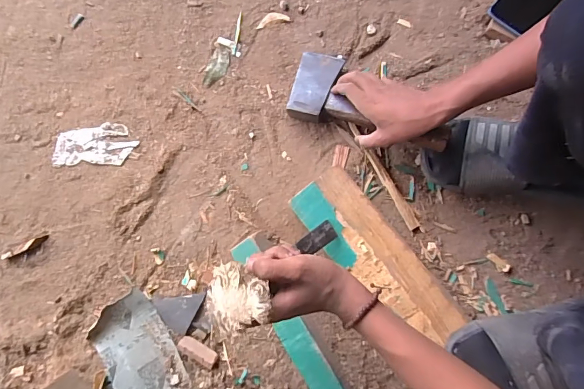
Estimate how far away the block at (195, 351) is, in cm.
53.9
